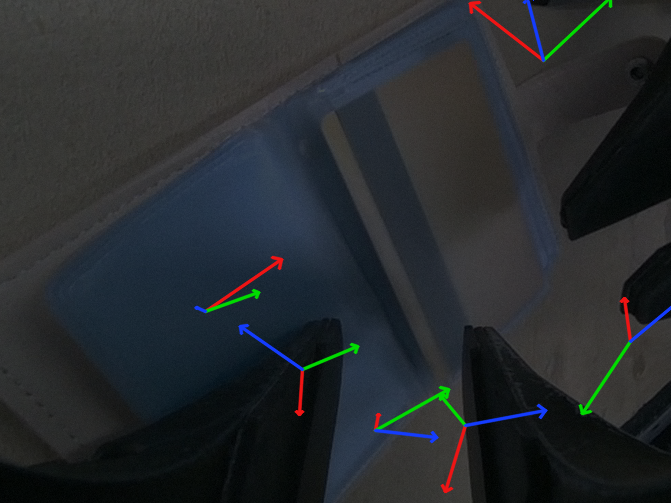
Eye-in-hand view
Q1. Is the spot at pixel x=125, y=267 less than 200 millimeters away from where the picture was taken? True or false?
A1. True

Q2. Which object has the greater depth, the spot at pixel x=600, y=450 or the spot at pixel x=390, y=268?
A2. The spot at pixel x=390, y=268 is more distant.

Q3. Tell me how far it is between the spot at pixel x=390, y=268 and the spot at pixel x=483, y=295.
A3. My estimate is 38 millimeters.

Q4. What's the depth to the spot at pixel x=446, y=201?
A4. About 163 millimeters from the camera.

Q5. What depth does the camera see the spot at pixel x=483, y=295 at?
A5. Close to 177 millimeters.

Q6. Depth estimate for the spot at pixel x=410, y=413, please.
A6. That's 176 millimeters.

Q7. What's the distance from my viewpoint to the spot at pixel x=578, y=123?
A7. Close to 219 millimeters.

